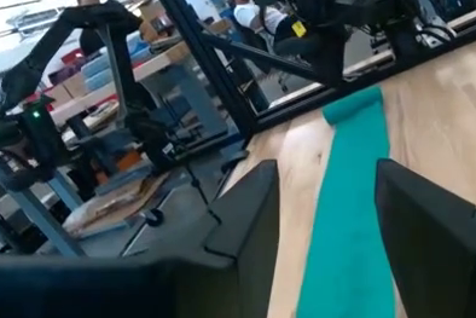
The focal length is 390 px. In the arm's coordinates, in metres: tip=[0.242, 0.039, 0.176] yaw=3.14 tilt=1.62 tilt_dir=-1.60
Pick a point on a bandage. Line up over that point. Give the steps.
Bandage: at (348, 200)
Spot straight below the gripper: below the image
Offset right in the image ~ -0.033 m
Offset up in the image ~ 0.300 m
Image right, in the arm's axes = (cos(yaw), sin(yaw)) = (cos(3.14), sin(3.14)) = (-1.000, 0.002)
Image up, in the arm's axes = (-sin(yaw), cos(yaw)) = (-0.002, -1.000)
Move = offset right * image right + offset up * image up = -0.033 * (-1.000, 0.002) + 0.300 * (-0.002, -1.000) = (0.032, -0.300) m
Goal = tip + move = (0.242, 0.039) + (0.032, -0.300) = (0.274, -0.261) m
Distance to move = sqrt(0.032**2 + (-0.300)**2) = 0.302 m
Lined up to begin with (within 0.02 m)? 0.302 >= 0.02, so no
